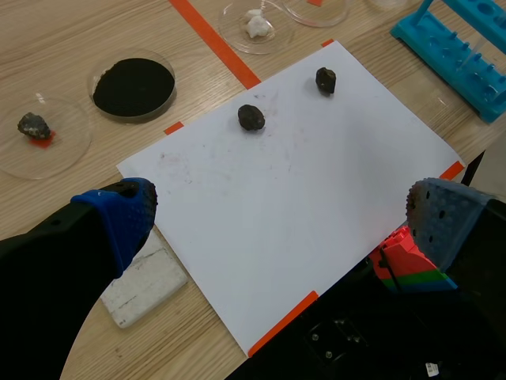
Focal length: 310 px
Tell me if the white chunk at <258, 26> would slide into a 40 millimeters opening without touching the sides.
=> Yes
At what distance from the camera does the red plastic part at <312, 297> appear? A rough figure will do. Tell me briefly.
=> It's 266 millimeters away.
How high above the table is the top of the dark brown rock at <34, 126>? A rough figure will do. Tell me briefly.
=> Its top is 21 millimeters up.
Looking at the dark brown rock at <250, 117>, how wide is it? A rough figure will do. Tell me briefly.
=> That'd be about 25 millimeters.
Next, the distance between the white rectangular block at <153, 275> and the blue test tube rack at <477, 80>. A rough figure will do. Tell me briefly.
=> Close to 409 millimeters.
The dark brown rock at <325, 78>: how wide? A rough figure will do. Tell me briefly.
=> Close to 22 millimeters.
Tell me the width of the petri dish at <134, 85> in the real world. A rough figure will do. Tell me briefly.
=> roughly 90 millimeters
